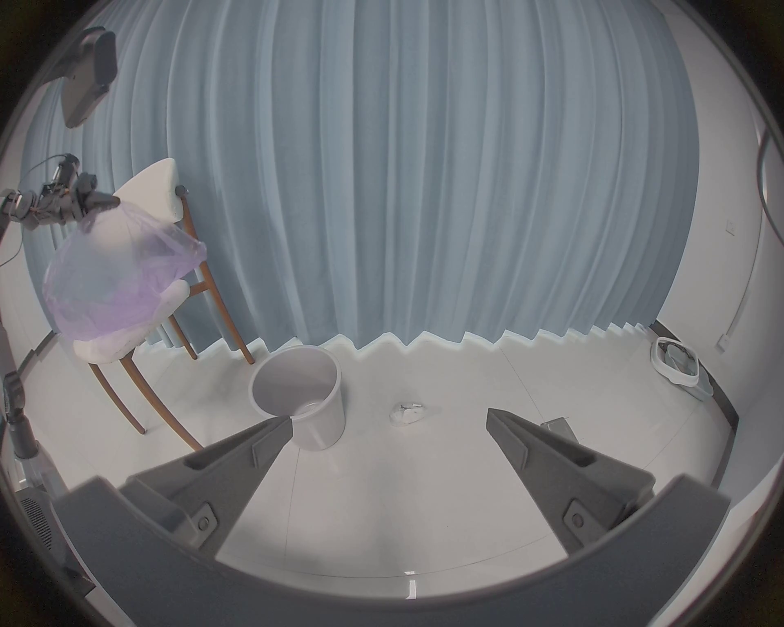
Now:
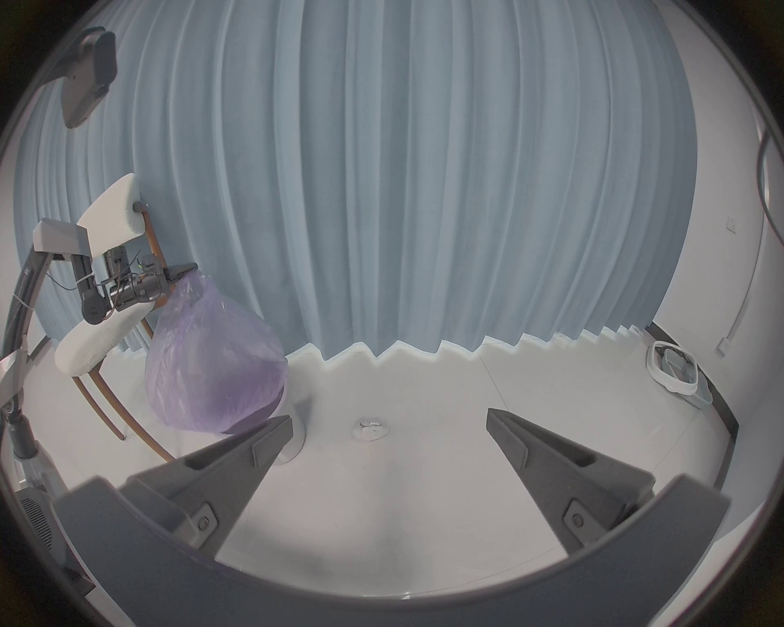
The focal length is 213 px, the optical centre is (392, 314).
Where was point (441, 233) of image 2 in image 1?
[473, 233]
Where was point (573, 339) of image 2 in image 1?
[584, 333]
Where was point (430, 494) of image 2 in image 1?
[466, 469]
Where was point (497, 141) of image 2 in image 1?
[525, 153]
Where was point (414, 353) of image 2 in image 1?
[440, 343]
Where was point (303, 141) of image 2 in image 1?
[355, 141]
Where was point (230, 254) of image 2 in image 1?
[268, 244]
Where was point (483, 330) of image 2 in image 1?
[504, 323]
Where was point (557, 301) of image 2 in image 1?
[571, 299]
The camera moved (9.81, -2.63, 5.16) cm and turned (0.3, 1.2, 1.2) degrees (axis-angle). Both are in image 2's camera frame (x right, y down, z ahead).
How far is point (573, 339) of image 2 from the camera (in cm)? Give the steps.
Match in image 1: (584, 333)
Lens distortion: too large to triangulate
Estimated depth ~ 81.2 cm
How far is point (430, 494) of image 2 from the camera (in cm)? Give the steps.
Match in image 1: (466, 469)
Lens distortion: too large to triangulate
Estimated depth ~ 40.1 cm
